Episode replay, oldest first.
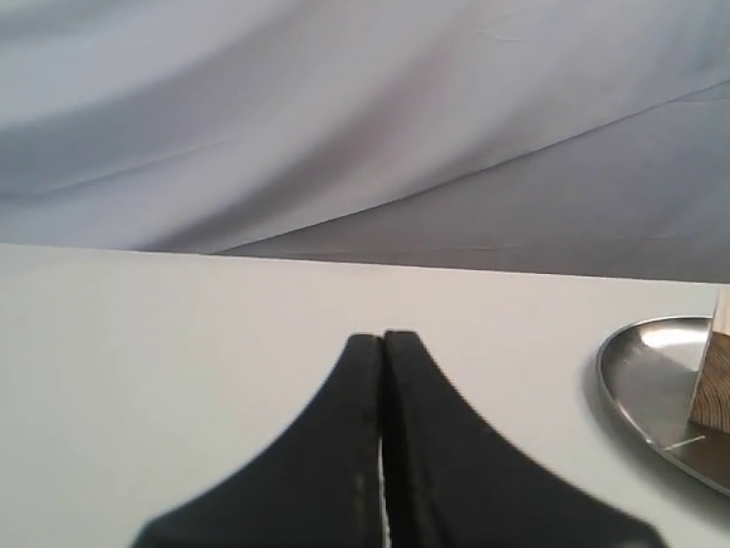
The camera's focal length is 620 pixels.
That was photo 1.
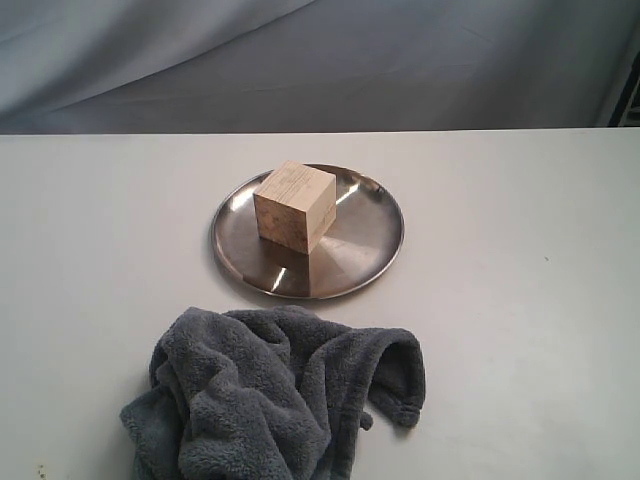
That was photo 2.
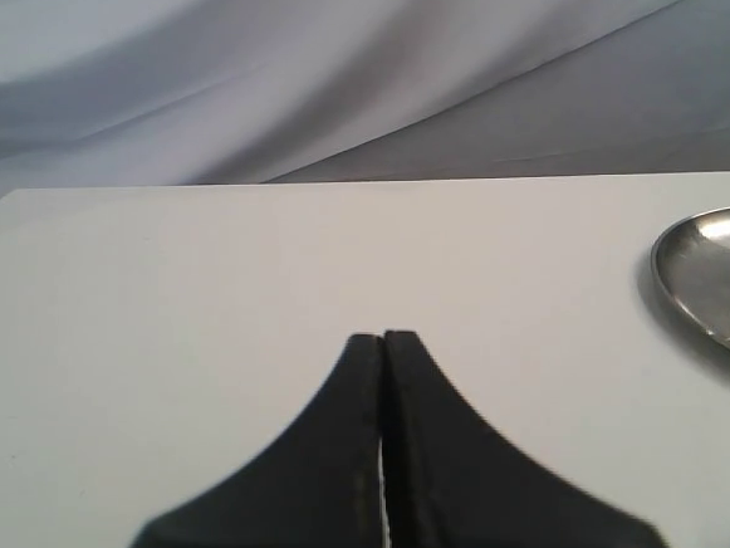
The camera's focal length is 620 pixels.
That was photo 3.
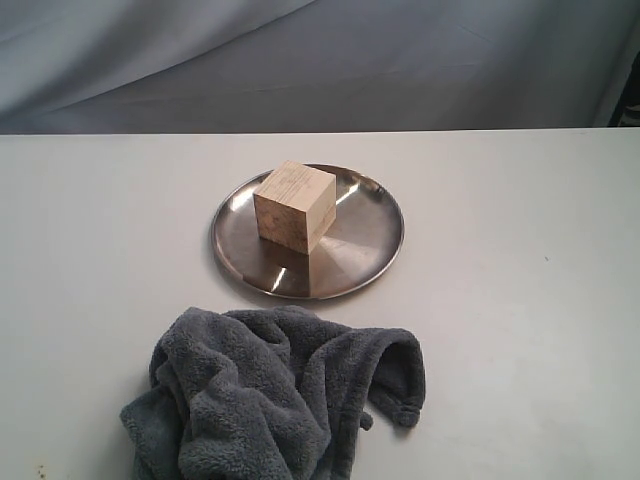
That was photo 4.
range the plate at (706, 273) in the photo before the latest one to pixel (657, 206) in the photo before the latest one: 13 cm.
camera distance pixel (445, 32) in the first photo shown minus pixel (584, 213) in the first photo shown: -15 cm.
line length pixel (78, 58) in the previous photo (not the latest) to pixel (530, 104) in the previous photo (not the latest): 77 cm.
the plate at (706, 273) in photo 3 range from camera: 49 cm.
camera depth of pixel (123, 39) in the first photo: 100 cm.
